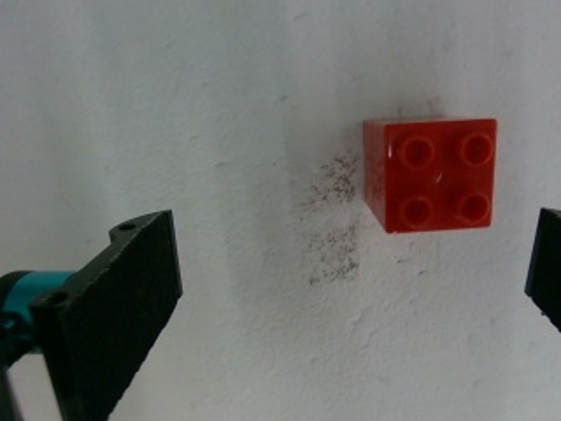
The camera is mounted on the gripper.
Quick one: pixel [458, 46] or pixel [60, 158], which is farther out from the camera?
Answer: Of pixel [60, 158] and pixel [458, 46], the camera is farther from pixel [60, 158].
How far off is pixel [155, 348] from pixel [468, 172]? I need it in centimeters.
Answer: The distance from pixel [468, 172] to pixel [155, 348] is 14.5cm.
Where in the image do you see a small red four-stud brick, and how far from the camera (in centimeters)?
Answer: [430, 174], 10.2cm
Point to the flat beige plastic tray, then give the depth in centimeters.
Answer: The camera can't see the flat beige plastic tray from here.
